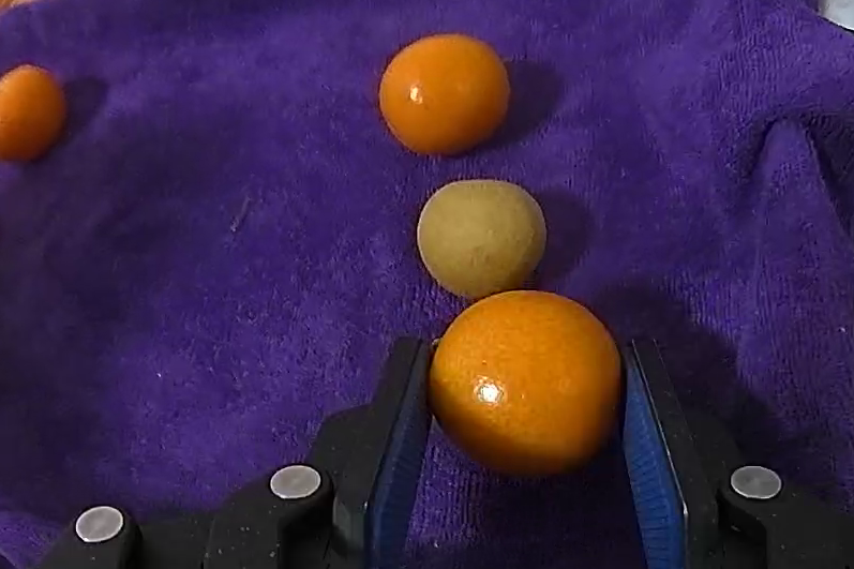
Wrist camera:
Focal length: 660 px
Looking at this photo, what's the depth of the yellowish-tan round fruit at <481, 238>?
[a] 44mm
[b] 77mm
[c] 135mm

c

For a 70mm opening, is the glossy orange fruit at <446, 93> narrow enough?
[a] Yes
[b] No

a

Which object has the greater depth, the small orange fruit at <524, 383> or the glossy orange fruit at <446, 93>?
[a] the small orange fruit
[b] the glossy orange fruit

b

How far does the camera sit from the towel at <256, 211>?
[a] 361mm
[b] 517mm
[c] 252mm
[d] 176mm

d

